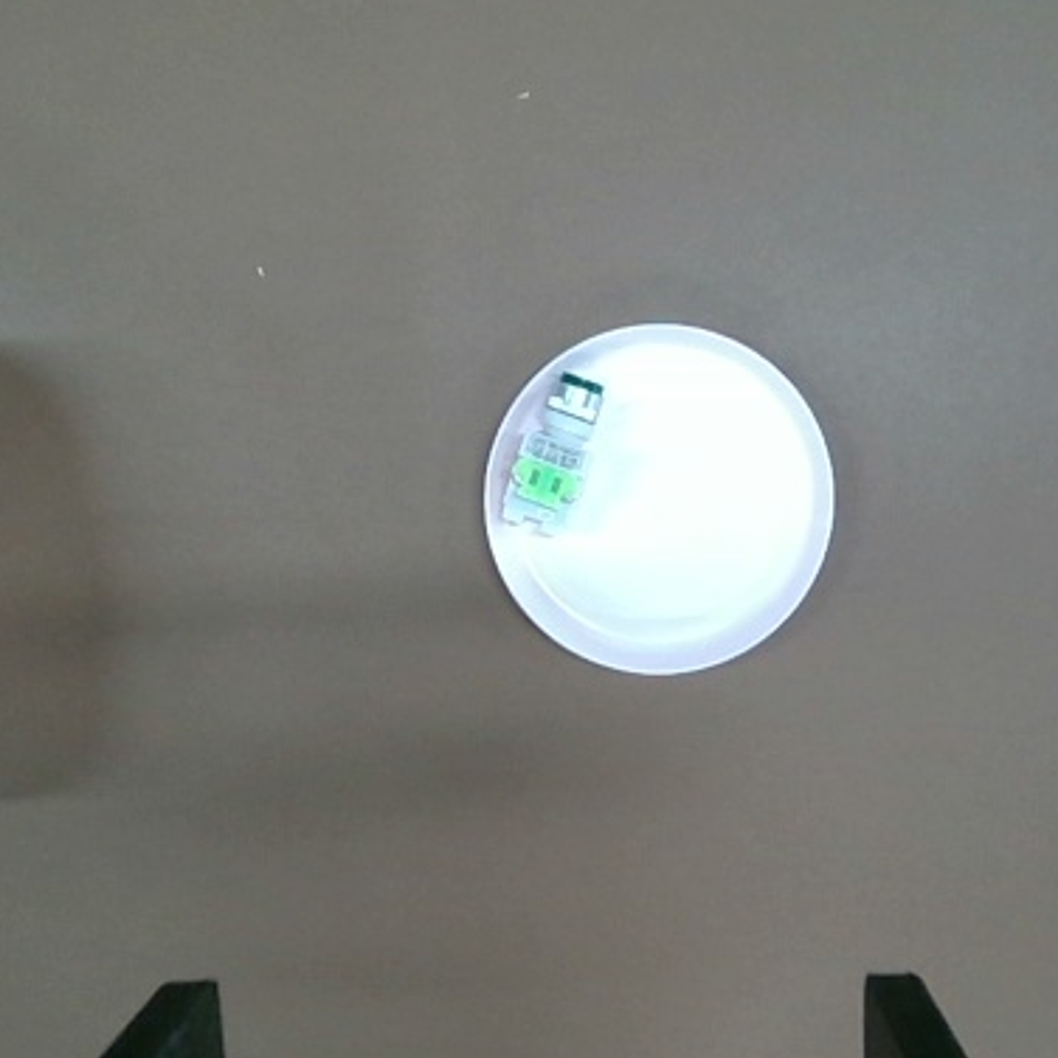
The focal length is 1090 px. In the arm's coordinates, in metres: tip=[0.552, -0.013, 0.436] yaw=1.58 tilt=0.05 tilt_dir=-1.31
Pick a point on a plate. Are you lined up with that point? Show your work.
Plate: at (687, 547)
Where the gripper would land: (626, 607)
Error right in the image ≈ 0.033 m
Error up in the image ≈ 0.034 m
Image right, in the arm's axes = (cos(yaw), sin(yaw)) = (cos(1.58), sin(1.58)) = (-0.009, 1.000)
Image up, in the arm's axes = (-sin(yaw), cos(yaw)) = (-1.000, -0.009)
Move = error right × image right + error up × image up = 0.033 × (-0.009, 1.000) + 0.034 × (-1.000, -0.009) = (-0.034, 0.033) m
New position = tip + move = (0.552, -0.013) + (-0.034, 0.033) = (0.518, 0.020) m
Distance to move = √((-0.034)² + 0.033²) = 0.047 m
Lined up (within 0.02 m)? 0.047 ≥ 0.02, so no
